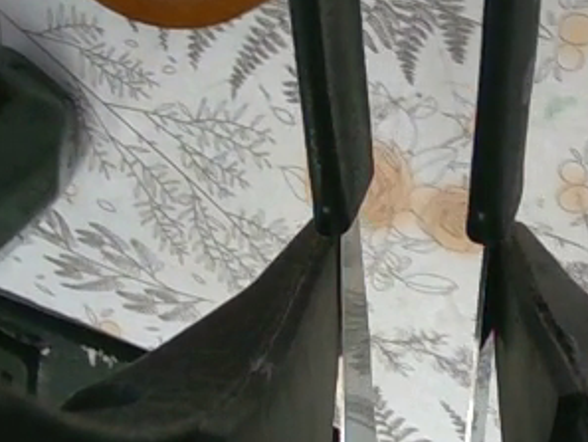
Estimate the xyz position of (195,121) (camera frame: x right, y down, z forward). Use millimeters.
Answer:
(-36, -38, 330)

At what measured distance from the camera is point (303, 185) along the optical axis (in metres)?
0.327

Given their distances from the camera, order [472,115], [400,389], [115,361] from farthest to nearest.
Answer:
[115,361] > [400,389] > [472,115]

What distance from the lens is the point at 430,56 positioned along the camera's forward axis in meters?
0.287

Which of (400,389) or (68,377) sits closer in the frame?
(400,389)

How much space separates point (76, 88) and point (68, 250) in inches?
2.89

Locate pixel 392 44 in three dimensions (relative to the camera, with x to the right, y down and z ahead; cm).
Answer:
(3.4, -6.1, 29.0)

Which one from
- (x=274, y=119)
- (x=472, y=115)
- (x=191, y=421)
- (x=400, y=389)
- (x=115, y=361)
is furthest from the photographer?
(x=115, y=361)

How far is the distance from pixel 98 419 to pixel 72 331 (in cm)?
34.1

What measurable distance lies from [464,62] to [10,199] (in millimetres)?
158

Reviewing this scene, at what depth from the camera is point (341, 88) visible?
12.2cm

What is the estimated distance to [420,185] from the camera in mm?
311

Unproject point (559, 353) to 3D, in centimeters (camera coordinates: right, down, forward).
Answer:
(2.7, 1.3, 8.6)

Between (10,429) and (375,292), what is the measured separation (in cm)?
30.4

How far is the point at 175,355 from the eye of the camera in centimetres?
9.2

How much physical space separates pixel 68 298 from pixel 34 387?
5.3cm

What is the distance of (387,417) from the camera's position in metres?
0.363

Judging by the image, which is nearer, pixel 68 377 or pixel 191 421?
pixel 191 421

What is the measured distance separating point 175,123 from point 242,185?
0.034m

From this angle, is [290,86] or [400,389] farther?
[400,389]

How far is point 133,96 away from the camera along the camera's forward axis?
1.096ft

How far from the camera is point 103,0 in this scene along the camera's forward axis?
30.7cm

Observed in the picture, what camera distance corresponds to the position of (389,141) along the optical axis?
1.006 feet
